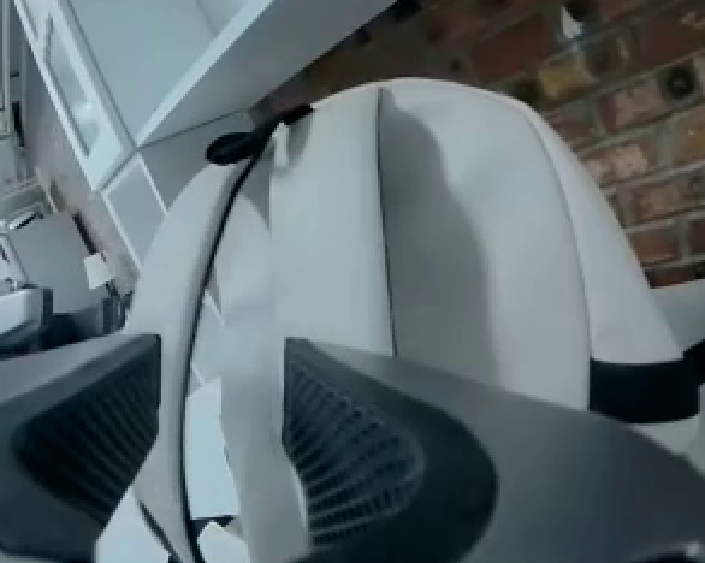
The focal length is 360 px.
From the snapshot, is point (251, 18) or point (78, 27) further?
point (78, 27)

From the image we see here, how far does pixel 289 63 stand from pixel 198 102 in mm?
137

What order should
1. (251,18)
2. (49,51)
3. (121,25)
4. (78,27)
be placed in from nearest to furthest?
(251,18), (78,27), (121,25), (49,51)

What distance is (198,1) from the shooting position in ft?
1.558

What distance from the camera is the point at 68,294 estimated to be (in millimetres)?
2116

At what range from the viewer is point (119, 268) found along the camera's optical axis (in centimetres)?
203.7

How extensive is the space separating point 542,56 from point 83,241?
2831 mm

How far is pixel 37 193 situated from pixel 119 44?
323.2 centimetres

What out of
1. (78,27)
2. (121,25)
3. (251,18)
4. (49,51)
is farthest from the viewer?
(49,51)

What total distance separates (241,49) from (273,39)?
0.123 feet

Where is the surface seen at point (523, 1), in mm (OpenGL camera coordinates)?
(222, 293, -345)

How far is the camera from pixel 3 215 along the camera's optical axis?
2235 millimetres

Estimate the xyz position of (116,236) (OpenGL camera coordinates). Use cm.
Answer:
(-130.2, 18.7, -176.3)

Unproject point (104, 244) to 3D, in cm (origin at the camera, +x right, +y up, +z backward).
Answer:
(-161.1, 16.4, -205.3)

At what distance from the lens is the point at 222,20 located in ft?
1.574

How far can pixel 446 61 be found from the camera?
0.433 metres

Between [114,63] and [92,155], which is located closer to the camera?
[114,63]

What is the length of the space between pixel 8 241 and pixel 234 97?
8.339 feet

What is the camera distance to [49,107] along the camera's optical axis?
155.9 cm

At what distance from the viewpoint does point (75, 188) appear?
191.4 centimetres

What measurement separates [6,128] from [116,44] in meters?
3.255

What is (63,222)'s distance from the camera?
6.827ft
